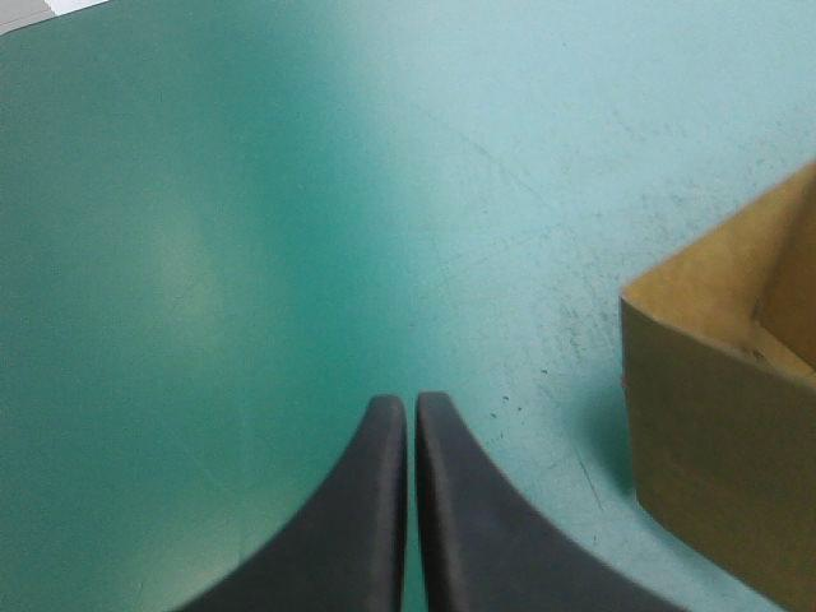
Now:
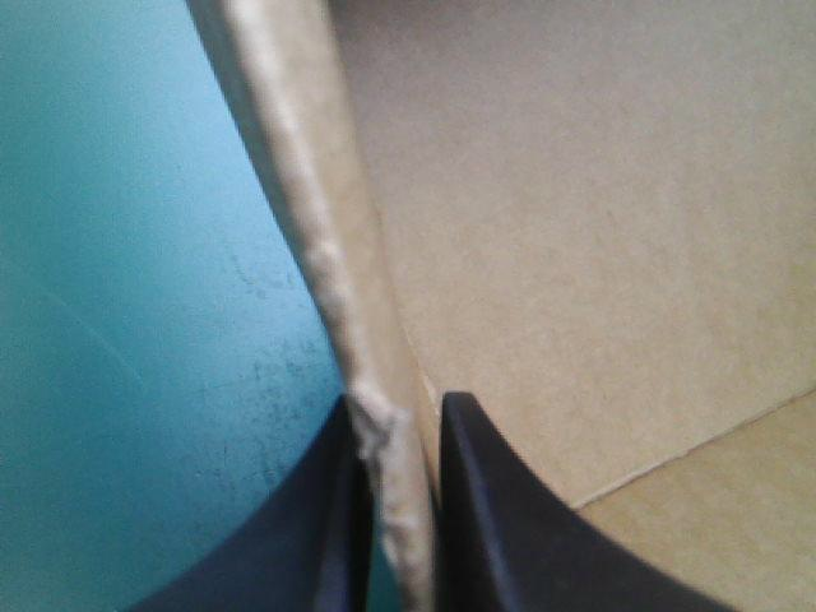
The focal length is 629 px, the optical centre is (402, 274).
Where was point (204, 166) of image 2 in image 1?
[586, 40]
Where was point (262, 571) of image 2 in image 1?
on the gripper
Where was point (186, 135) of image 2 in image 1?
[569, 17]
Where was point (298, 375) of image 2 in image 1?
[682, 205]
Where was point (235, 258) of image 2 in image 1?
[618, 111]
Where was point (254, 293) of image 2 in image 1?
[637, 139]
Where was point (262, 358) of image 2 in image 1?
[648, 191]
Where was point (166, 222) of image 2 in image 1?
[557, 85]
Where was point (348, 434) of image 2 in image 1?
on the gripper
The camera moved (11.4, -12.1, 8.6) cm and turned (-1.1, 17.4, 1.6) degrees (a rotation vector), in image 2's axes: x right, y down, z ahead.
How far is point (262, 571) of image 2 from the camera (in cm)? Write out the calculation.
In image 1: it moves with the camera, so can't triangulate
Depth ≈ 6.5 cm
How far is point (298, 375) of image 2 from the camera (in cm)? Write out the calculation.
In image 1: (682, 205)
Lens distortion: small
Without the rotation = (682, 205) rotated by (1.1, -17.4, -1.6) degrees = (473, 194)
Disparity in y = 194 − 375 = -181 px
Pixels from centre = 194 − 274 = -80 px
Depth = (focal length × move down − pixels from centre × move ahead) ÷ disparity = (629 × (-12.1) − (-80) × 8.6) ÷ (-181) = (-7610.9 − (-688)) ÷ (-181) = -6922.9 ÷ (-181) = 38.2 cm
